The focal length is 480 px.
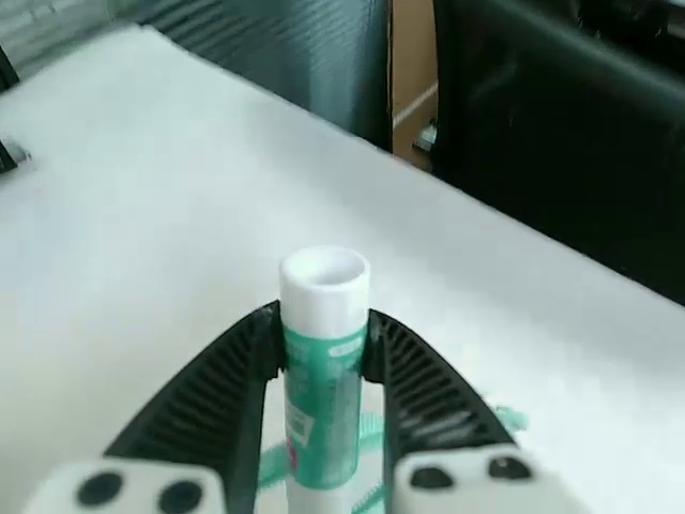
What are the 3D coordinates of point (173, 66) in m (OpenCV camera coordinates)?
(-0.251, -0.267, 0.680)

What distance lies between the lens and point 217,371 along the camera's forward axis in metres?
0.11

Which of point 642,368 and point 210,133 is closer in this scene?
point 642,368

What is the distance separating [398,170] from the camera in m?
0.56

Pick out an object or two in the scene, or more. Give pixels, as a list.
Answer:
- white-and-teal glue stick (324,280)

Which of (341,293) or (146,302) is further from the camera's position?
(146,302)

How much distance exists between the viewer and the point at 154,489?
7.2 cm

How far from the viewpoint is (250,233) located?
0.50m

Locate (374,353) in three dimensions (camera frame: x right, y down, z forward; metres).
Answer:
(0.006, 0.026, 0.128)

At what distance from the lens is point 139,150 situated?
574mm

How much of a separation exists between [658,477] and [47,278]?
55.0 cm

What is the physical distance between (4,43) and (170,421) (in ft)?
2.31

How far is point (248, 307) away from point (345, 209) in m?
0.15

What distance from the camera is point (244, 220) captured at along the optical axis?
0.51 m

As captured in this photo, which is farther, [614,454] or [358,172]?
[358,172]

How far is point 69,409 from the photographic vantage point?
38.6 centimetres

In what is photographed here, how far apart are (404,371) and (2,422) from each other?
40.7 centimetres

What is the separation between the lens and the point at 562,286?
46.8 centimetres
